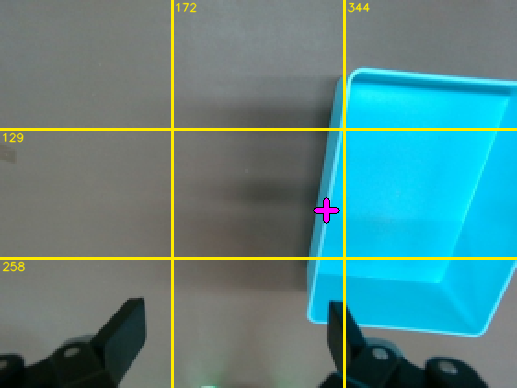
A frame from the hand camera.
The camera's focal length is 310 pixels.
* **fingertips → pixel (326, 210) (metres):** 0.219
